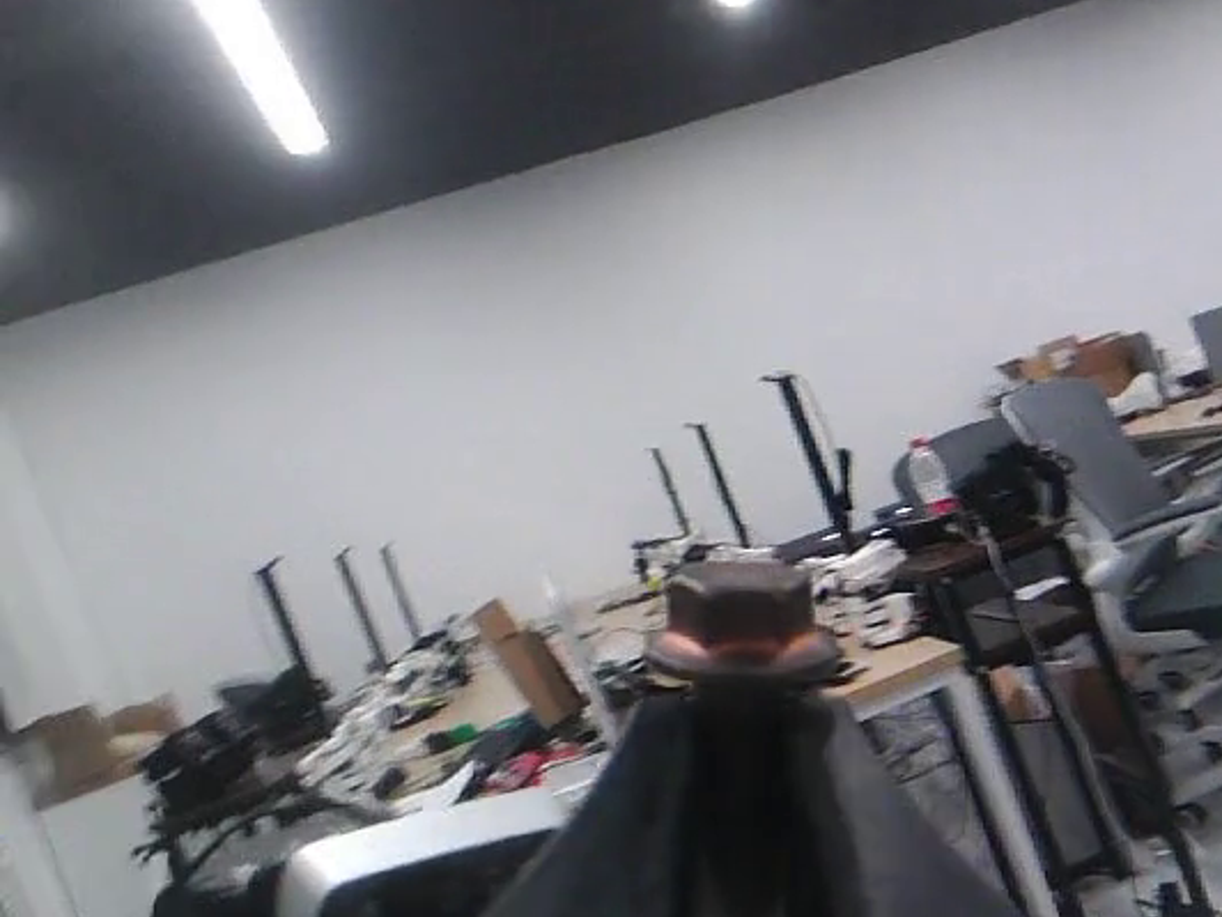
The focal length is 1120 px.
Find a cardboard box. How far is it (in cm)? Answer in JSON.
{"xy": [554, 699], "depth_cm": 225.0}
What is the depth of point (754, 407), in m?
4.41
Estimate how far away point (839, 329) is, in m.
4.46
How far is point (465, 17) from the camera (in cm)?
378.1
